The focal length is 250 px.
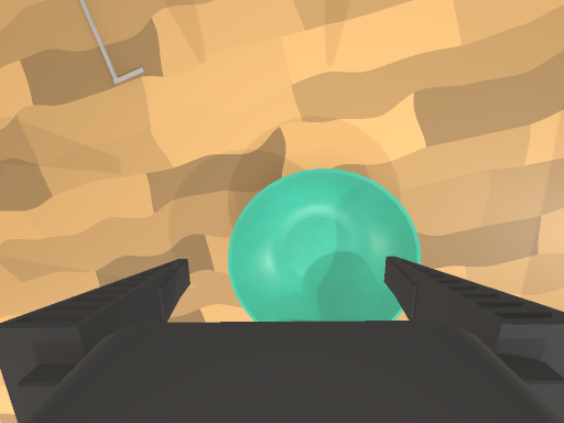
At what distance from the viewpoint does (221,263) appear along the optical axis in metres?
0.273

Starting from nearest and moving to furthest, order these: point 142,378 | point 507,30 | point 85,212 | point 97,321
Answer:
point 142,378 → point 97,321 → point 507,30 → point 85,212

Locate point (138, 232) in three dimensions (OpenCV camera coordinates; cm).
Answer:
(-15.5, 2.3, 27.3)

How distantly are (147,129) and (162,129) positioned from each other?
16 mm

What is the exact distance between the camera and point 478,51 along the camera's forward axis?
21.9cm

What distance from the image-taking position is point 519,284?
25.5cm

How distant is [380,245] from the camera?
24.1 centimetres

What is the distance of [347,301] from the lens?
0.834 feet

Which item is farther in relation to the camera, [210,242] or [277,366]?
[210,242]

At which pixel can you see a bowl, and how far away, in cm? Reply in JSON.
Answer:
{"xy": [320, 249], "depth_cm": 25.8}

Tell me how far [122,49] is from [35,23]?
8.7 cm

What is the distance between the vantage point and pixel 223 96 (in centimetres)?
24.0

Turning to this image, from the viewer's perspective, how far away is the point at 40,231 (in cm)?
28.0

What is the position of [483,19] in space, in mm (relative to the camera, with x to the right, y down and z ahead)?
(170, -163, 214)

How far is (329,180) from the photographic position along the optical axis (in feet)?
0.711

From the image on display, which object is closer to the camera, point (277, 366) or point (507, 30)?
point (277, 366)

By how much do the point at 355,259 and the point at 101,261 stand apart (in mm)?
277

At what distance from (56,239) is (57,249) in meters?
0.012

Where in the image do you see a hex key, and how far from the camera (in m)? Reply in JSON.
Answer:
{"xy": [104, 50], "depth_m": 0.236}
